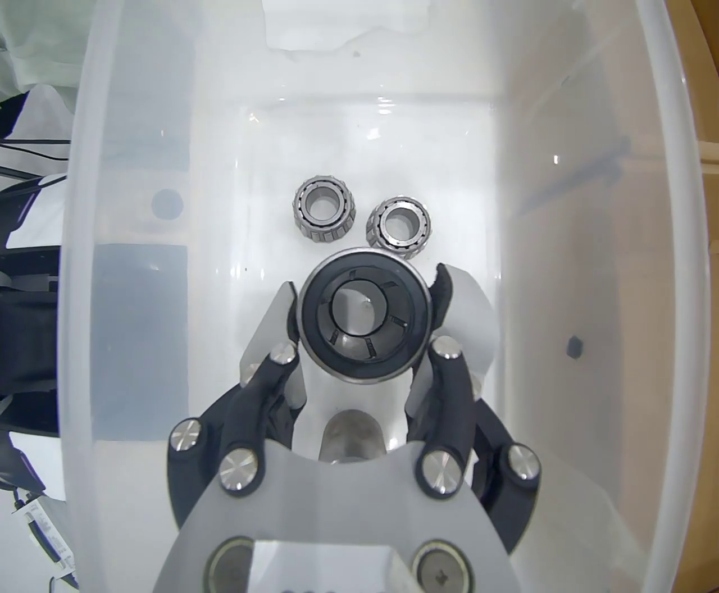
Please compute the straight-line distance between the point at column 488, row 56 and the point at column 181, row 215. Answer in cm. around 20 cm
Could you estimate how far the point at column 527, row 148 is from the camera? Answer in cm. around 15 cm
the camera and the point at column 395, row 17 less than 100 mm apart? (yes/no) no
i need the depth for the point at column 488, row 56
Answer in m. around 0.14 m
